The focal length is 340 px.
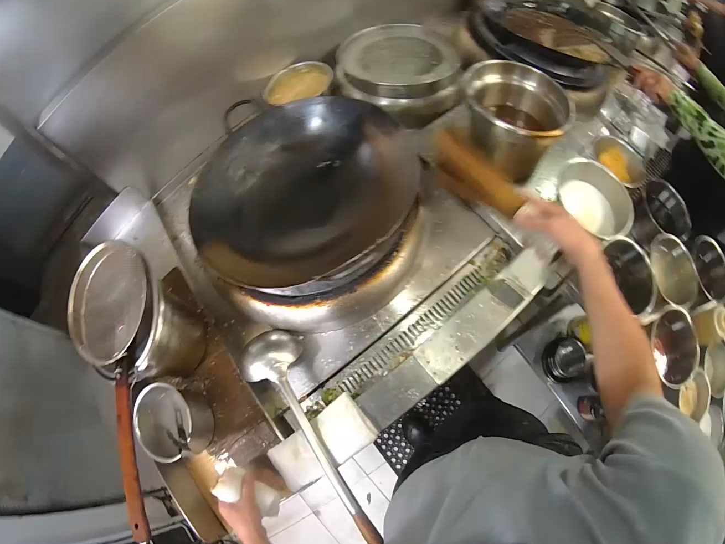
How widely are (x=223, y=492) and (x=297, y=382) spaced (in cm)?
28.8

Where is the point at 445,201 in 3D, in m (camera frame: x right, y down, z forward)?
(0.191, -0.161, 0.753)

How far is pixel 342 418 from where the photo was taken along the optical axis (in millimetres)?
561

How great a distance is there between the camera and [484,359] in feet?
4.204

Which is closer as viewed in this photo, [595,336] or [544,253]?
[595,336]

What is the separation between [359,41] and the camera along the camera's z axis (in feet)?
2.448

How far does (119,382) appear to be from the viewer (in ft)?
1.398

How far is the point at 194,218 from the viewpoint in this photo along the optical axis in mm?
588

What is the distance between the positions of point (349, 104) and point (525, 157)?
0.386m

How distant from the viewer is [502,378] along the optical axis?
1160mm

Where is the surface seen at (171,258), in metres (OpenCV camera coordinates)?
(-0.480, -0.040, 0.760)

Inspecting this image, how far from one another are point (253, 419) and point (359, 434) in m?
0.214

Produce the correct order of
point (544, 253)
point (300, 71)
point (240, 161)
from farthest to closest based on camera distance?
point (300, 71), point (240, 161), point (544, 253)

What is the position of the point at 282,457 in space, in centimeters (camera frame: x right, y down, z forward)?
(-14.2, 33.6, 54.0)

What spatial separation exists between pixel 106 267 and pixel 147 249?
0.849 ft

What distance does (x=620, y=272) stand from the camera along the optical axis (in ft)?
1.897

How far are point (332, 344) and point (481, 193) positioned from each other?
1.369 ft

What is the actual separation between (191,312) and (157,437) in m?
0.292

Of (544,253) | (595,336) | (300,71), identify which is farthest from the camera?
(300,71)

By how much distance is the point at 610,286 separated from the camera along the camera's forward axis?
1.111ft

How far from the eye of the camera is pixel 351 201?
2.303 ft
